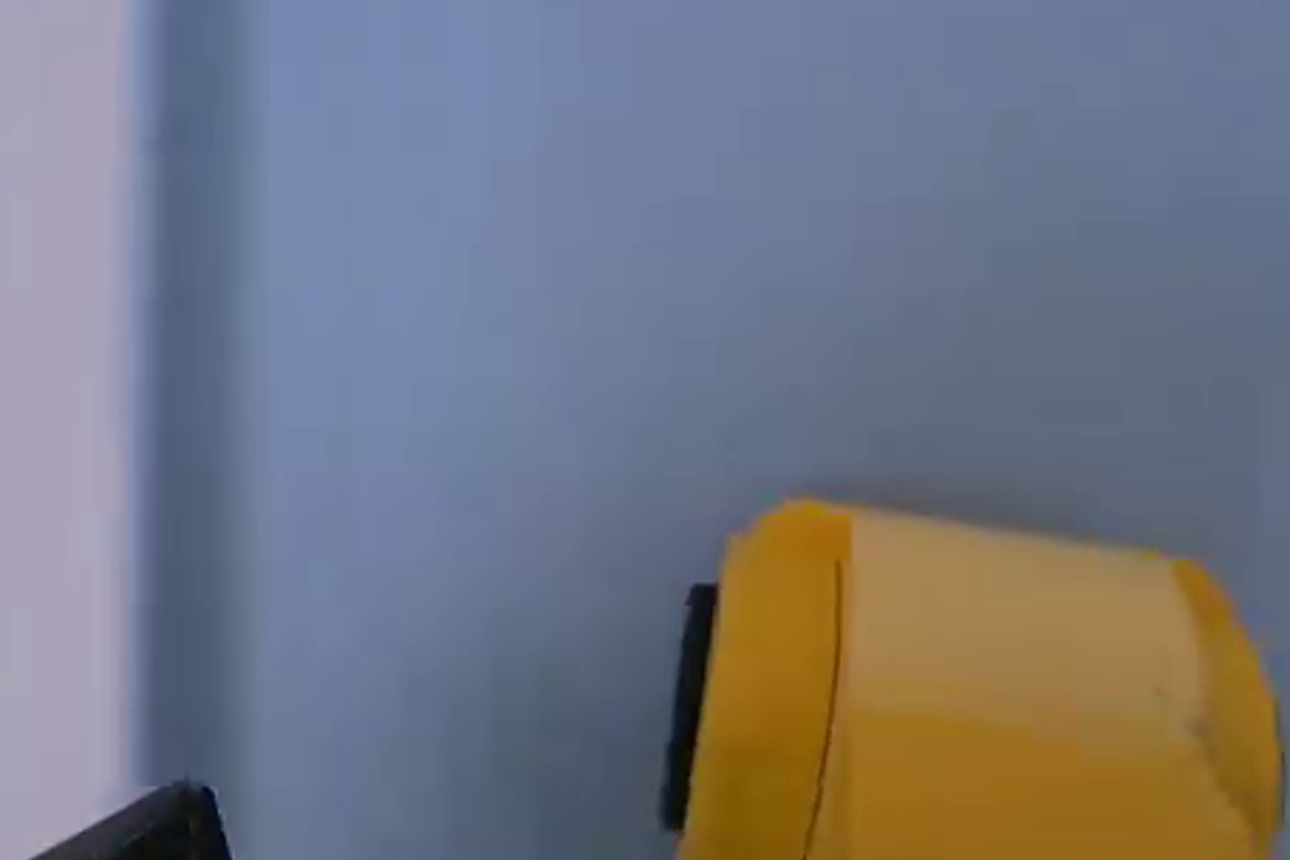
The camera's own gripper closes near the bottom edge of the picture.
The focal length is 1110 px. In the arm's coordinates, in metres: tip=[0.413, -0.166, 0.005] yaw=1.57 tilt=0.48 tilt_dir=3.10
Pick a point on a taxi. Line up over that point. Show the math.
Taxi: at (1031, 850)
Where the gripper would land: (772, 844)
Offset right in the image ≈ 0.019 m
Offset up in the image ≈ 0.003 m
Image right, in the arm's axes = (cos(yaw), sin(yaw)) = (cos(1.57), sin(1.57)) = (0.001, 1.000)
Image up, in the arm's axes = (-sin(yaw), cos(yaw)) = (-1.000, 0.001)
Move = offset right × image right + offset up × image up = 0.019 × (0.001, 1.000) + 0.003 × (-1.000, 0.001) = (-0.003, 0.019) m
Target = tip + move = (0.413, -0.166) + (-0.003, 0.019) = (0.410, -0.147) m
Distance to move = √((-0.003)² + 0.019²) = 0.019 m
Lined up to begin with (within 0.02 m)? 0.019 < 0.02, so yes
